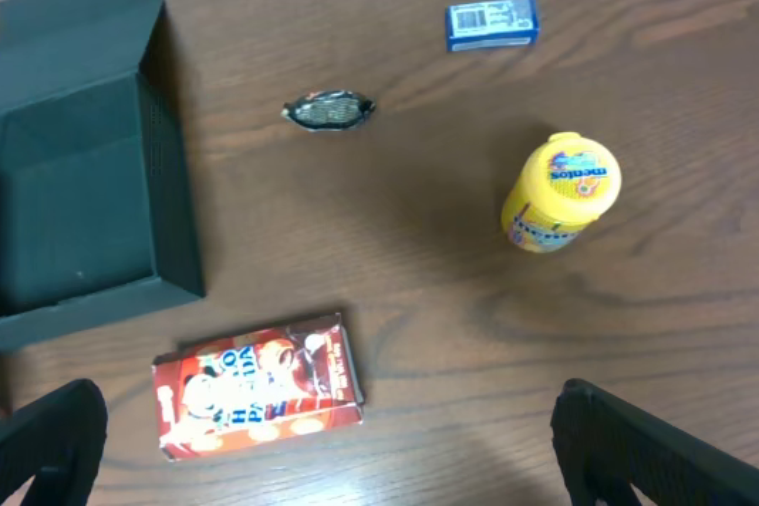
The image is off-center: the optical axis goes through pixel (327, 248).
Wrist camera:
Operator: How many cm is the yellow bottle from the camera along each axis? The axes are x forward, y right, z up; give signed x, y, z.
Robot: (28.1, 14.7, 3.6)
